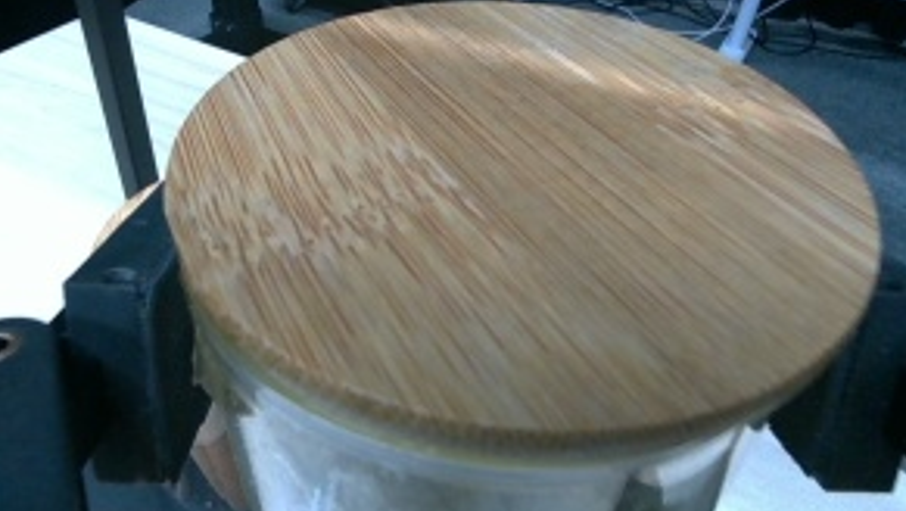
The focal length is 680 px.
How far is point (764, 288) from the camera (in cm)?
6.2
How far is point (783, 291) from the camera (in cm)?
6.2
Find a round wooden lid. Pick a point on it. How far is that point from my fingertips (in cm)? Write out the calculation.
Where the fingertips would meet: pixel (460, 197), depth ~ 11.2 cm
Round wooden lid: pixel (524, 225), depth ~ 6.8 cm
Forward = object depth - fingertip depth = 6.8 - 11.2 = -4.4 cm
Right of the fingertips ~ 0.3 cm
Down from the fingertips ~ 0.0 cm
Total distance = sqrt(forward**2 + right**2 + down**2) = sqrt((-4.4)**2 + 0.3**2 + 0.0**2) = 4.4 cm
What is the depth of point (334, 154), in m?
0.077
